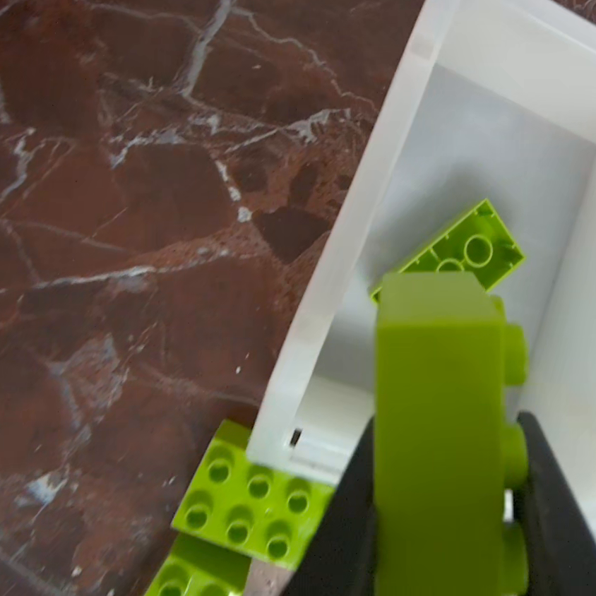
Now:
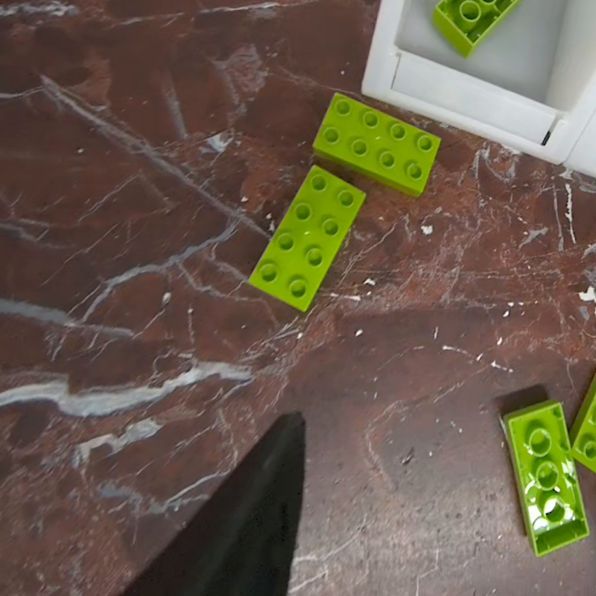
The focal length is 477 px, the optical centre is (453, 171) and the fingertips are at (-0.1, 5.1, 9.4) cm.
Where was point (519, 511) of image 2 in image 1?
out of view
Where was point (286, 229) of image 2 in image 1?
out of view
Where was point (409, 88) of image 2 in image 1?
[315, 460]
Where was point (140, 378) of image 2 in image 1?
out of view
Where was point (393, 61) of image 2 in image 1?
[291, 436]
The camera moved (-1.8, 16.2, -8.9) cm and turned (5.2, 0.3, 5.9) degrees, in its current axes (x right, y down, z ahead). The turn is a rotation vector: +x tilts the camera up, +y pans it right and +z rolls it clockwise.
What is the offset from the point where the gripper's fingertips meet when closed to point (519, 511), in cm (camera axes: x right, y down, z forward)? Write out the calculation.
Same point in image 1: out of view, so can't triangulate
Depth by eye ≈ 26.0 cm
Right of the camera ≈ 3.6 cm
Down from the camera ≈ 17.4 cm
Offset = (right, down, depth) - fingertips = (3.6, 17.4, 26.0) - (-0.1, 5.1, 9.4) = (3.7, 12.3, 16.6) cm
Would closing now pinch that exact spot? no
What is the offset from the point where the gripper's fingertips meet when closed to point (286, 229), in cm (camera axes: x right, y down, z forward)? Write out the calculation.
Same point in image 1: out of view, so can't triangulate
Depth by eye ≈ 24.2 cm
Right of the camera ≈ -8.5 cm
Down from the camera ≈ 2.7 cm
Offset = (right, down, depth) - fingertips = (-8.5, 2.7, 24.2) - (-0.1, 5.1, 9.4) = (-8.4, -2.4, 14.8) cm
Would closing now pinch that exact spot? no
